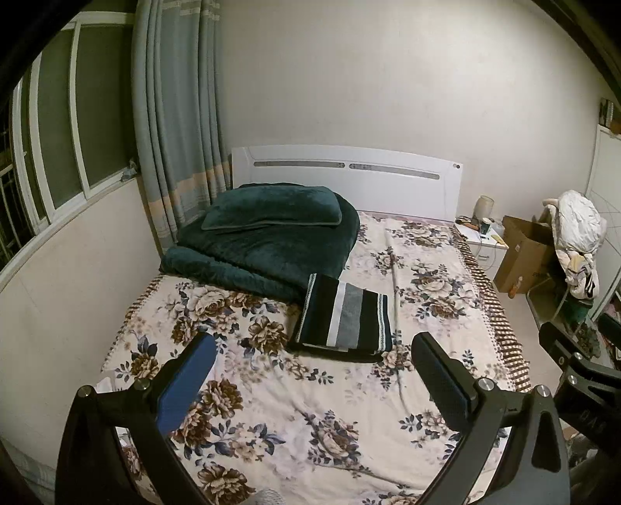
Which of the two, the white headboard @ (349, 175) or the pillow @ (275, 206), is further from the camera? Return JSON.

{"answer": "white headboard"}

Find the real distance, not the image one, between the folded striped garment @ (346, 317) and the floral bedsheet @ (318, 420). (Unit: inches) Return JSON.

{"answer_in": 12.9}

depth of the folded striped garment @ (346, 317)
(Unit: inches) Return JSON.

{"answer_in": 28.5}

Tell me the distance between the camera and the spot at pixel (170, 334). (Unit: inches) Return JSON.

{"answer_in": 29.7}

